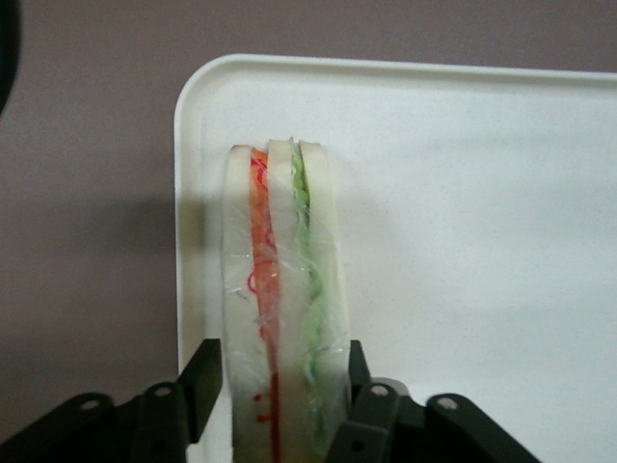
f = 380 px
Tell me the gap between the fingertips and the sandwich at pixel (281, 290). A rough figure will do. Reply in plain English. The distance separating the sandwich at pixel (281, 290) from the fingertips is 4 cm.
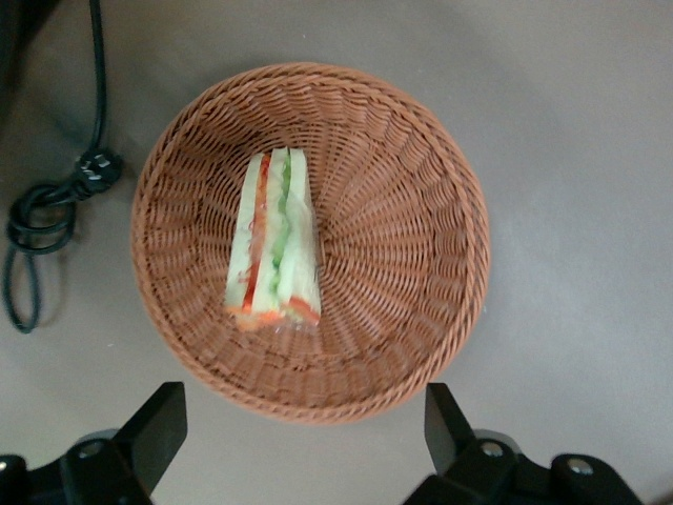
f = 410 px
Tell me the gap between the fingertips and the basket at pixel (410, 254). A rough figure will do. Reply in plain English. The distance separating the basket at pixel (410, 254) from the fingertips is 21 cm.
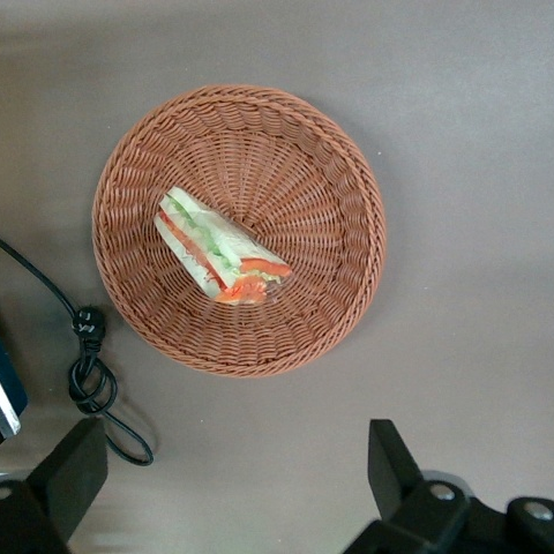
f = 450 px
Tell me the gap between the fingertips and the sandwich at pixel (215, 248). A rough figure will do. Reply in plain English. The distance separating the sandwich at pixel (215, 248) from the fingertips is 25 cm.
